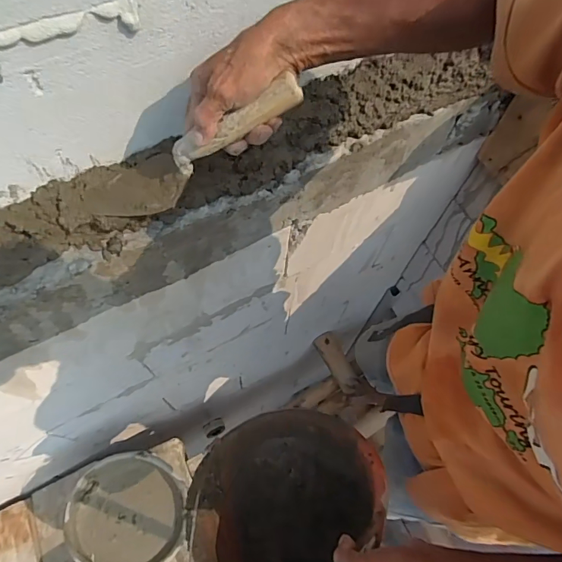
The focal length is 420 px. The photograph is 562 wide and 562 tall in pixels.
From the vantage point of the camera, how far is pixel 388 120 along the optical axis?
601 millimetres

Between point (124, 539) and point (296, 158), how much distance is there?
0.919 m

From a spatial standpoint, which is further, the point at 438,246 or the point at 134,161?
the point at 438,246

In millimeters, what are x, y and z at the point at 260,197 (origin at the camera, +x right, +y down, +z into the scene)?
(-28, -113, 569)

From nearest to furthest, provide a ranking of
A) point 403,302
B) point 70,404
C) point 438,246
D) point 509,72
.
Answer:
point 509,72
point 70,404
point 438,246
point 403,302

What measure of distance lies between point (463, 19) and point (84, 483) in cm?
109.7

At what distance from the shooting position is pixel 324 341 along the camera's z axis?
150.4 centimetres

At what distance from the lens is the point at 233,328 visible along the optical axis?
3.219 ft

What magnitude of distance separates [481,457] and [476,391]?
0.288 feet

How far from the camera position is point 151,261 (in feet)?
1.819

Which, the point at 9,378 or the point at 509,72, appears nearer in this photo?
the point at 509,72

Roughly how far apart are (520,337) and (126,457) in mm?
940

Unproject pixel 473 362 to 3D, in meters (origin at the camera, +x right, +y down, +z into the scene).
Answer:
(0.172, 0.073, 0.375)

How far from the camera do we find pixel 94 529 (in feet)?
3.120

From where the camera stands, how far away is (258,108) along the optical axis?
0.396 metres

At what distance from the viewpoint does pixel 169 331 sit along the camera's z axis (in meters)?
0.791

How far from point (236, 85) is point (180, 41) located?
11.4cm

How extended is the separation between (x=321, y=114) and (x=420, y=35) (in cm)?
19.6

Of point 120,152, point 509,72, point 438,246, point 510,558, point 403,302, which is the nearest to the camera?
point 509,72

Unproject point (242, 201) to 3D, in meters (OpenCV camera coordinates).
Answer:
(-0.050, -0.105, 0.554)

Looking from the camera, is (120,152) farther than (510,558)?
Yes

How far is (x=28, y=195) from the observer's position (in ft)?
1.607

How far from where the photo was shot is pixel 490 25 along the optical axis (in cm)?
37.4
